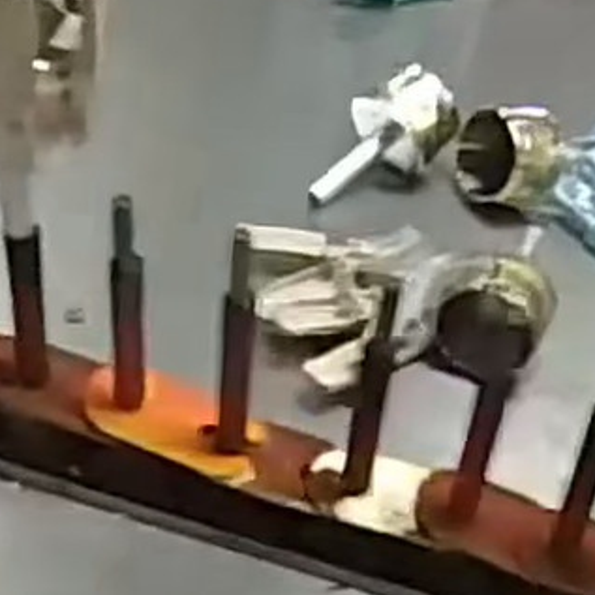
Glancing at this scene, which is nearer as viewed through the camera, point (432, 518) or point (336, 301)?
point (432, 518)

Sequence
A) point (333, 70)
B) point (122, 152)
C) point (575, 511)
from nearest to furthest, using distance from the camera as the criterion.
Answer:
1. point (575, 511)
2. point (333, 70)
3. point (122, 152)

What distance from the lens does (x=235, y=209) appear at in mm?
1334

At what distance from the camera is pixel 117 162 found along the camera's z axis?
53.52 inches

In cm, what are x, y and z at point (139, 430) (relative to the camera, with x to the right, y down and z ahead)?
(-7.6, 6.5, 67.9)

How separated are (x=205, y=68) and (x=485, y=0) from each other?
0.29 meters

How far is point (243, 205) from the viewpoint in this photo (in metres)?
1.32

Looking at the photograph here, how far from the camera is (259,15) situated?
1272 millimetres

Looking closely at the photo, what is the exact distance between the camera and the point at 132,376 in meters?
0.66

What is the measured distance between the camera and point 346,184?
0.88 meters

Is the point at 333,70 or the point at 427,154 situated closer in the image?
the point at 427,154

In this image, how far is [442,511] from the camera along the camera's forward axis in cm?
64.9

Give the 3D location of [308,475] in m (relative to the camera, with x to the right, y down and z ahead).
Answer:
(0.006, 0.086, 0.664)

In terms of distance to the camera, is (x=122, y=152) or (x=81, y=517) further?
(x=122, y=152)

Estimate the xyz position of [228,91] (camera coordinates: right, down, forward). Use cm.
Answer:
(-6.4, -19.4, 130.8)

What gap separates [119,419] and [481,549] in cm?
18.6

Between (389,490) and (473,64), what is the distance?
599 millimetres

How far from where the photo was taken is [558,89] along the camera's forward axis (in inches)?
45.27

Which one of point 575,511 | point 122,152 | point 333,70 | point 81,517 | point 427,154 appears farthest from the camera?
point 122,152

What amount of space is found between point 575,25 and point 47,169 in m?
0.53

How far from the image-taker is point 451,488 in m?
0.65

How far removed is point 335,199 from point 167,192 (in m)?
0.50

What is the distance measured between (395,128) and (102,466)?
288 millimetres
